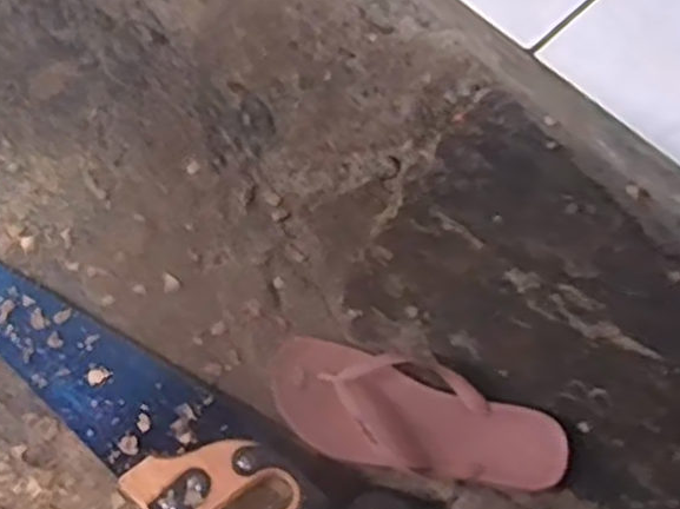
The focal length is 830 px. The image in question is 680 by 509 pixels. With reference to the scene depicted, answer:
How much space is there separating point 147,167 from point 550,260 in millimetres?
368

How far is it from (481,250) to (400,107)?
15.6 centimetres

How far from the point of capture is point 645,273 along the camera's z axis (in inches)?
28.67

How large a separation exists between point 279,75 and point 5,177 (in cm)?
28.6

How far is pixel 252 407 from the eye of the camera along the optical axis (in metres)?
0.689

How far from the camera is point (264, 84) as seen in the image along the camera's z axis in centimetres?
79.4

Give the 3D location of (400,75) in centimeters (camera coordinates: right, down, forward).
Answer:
(5.5, -16.9, 78.9)

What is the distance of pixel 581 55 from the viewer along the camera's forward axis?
74.9 centimetres

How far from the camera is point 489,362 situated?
0.701 meters

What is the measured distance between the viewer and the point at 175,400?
2.257ft

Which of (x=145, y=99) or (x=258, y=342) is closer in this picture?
(x=258, y=342)

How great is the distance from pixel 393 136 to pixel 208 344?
25.6 cm

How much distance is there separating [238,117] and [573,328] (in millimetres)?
349

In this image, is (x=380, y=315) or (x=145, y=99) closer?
(x=380, y=315)

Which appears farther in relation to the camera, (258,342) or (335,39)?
(335,39)

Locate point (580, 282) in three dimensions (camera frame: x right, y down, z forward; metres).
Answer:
(0.196, 0.022, 0.727)

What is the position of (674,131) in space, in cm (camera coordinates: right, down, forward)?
(27.1, -10.3, 72.6)

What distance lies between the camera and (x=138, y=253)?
745 mm

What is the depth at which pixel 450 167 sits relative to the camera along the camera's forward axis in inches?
30.11

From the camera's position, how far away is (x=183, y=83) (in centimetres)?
79.6

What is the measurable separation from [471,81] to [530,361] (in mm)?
262
